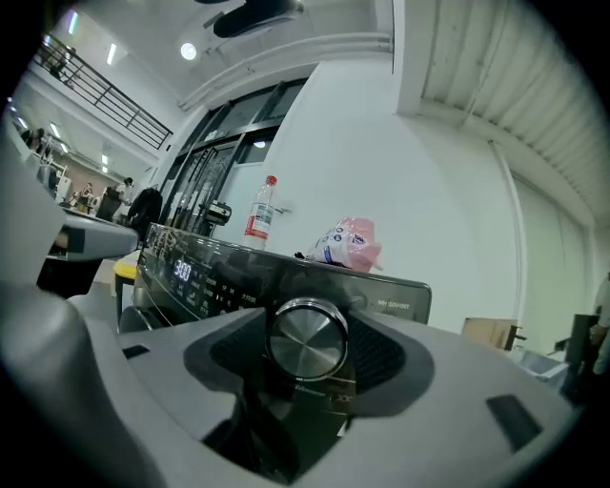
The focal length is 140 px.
Prompt: Give a pixel on the bottle, and its distance along the optical axis in mm.
Response: [259, 212], 367 mm

Prompt: Give the pixel coordinates of the dial.
Response: [308, 338]

Prompt: Is the spot at [387, 119] nearer to the camera than the pink bag at pixel [350, 242], or the other way round?
Response: The pink bag at pixel [350, 242]

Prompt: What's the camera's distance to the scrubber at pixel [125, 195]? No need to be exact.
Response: Not visible

